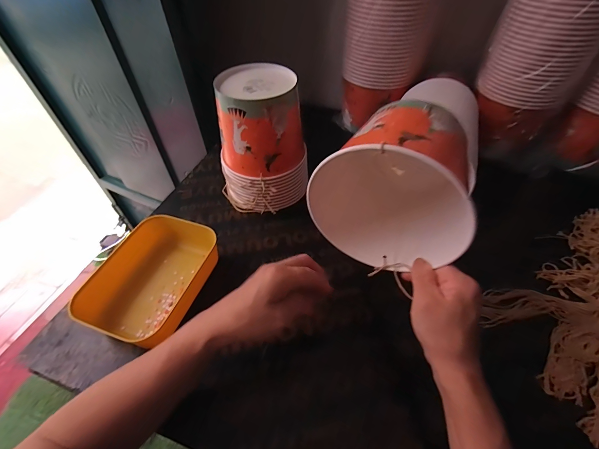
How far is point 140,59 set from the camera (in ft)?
2.226

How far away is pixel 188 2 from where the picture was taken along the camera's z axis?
0.564 m

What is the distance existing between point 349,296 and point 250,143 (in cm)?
28.6

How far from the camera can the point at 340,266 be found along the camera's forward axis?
482 millimetres

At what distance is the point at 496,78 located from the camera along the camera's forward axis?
1.819 feet

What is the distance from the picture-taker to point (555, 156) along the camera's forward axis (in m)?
0.603

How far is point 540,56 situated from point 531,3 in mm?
83

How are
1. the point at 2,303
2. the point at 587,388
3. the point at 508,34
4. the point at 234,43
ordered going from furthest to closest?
1. the point at 2,303
2. the point at 234,43
3. the point at 508,34
4. the point at 587,388

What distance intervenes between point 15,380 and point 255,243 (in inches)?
53.11

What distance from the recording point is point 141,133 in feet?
2.737

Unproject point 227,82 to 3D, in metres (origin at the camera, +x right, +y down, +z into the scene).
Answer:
(-0.117, -0.231, 0.471)

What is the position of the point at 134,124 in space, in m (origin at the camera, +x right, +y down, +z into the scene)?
(-0.467, -0.284, 0.820)

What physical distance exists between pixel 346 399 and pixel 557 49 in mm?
633

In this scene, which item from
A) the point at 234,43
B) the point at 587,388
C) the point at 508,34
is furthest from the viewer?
the point at 234,43

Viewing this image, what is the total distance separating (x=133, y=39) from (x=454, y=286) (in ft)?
2.595

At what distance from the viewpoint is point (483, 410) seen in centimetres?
24.2

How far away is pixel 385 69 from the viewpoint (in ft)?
1.971

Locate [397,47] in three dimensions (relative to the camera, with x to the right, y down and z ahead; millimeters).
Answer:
(191, -348, 569)

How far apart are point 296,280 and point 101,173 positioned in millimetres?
1243

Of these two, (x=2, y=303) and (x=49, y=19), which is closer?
(x=49, y=19)

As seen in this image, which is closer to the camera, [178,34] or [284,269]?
[284,269]

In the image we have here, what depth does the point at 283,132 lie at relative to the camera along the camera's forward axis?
0.463 metres

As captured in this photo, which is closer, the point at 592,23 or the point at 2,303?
the point at 592,23
